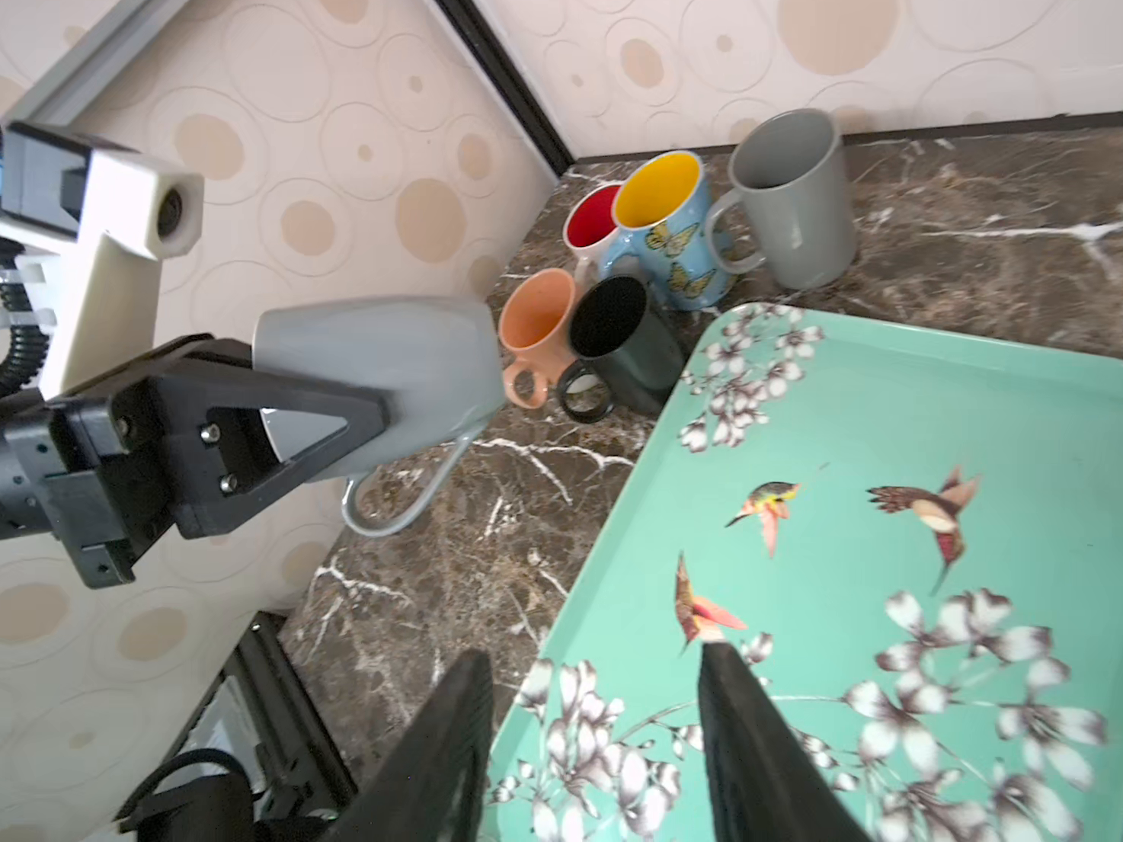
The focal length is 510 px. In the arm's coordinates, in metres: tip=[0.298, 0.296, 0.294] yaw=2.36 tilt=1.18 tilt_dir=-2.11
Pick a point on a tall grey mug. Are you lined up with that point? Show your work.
Tall grey mug: pixel (797, 139)
Spot straight below the gripper: (850, 761)
Offset right in the image ≈ 0.079 m (measured parallel to the ground, though from here the point appears left of the landing spot)
Offset up in the image ≈ 0.374 m
Image right, in the arm's axes = (cos(yaw), sin(yaw)) = (cos(2.36), sin(2.36)) = (-0.710, 0.704)
Image up, in the arm's axes = (-sin(yaw), cos(yaw)) = (-0.704, -0.710)
Move = offset right × image right + offset up × image up = 0.079 × (-0.710, 0.704) + 0.374 × (-0.704, -0.710) = (-0.319, -0.210) m
New position = tip + move = (0.298, 0.296) + (-0.319, -0.210) = (-0.021, 0.086) m
Length of the move = √((-0.319)² + (-0.210)²) = 0.382 m
Lined up (within 0.02 m)? 0.382 ≥ 0.02, so no
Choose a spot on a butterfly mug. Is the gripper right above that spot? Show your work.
Butterfly mug: pixel (660, 249)
Spot straight below the gripper: (850, 761)
Offset right in the image ≈ -0.046 m
Offset up in the image ≈ 0.333 m
Image right, in the arm's axes = (cos(yaw), sin(yaw)) = (cos(2.36), sin(2.36)) = (-0.710, 0.704)
Image up, in the arm's axes = (-sin(yaw), cos(yaw)) = (-0.704, -0.710)
Move = offset right × image right + offset up × image up = -0.046 × (-0.710, 0.704) + 0.333 × (-0.704, -0.710) = (-0.202, -0.269) m
New position = tip + move = (0.298, 0.296) + (-0.202, -0.269) = (0.096, 0.027) m
Length of the move = √((-0.202)² + (-0.269)²) = 0.336 m
Lined up (within 0.02 m)? 0.336 ≥ 0.02, so no
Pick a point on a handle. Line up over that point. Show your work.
Handle: pixel (726, 202)
Spot straight below the gripper: (850, 761)
Offset right in the image ≈ 0.017 m (measured parallel to the ground, though from here the point appears left of the landing spot)
Offset up in the image ≈ 0.337 m
Image right, in the arm's axes = (cos(yaw), sin(yaw)) = (cos(2.36), sin(2.36)) = (-0.710, 0.704)
Image up, in the arm's axes = (-sin(yaw), cos(yaw)) = (-0.704, -0.710)
Move = offset right × image right + offset up × image up = 0.017 × (-0.710, 0.704) + 0.337 × (-0.704, -0.710) = (-0.249, -0.227) m
New position = tip + move = (0.298, 0.296) + (-0.249, -0.227) = (0.049, 0.069) m
Length of the move = √((-0.249)² + (-0.227)²) = 0.337 m
Lined up before moving (within 0.02 m)? 0.337 ≥ 0.02, so no
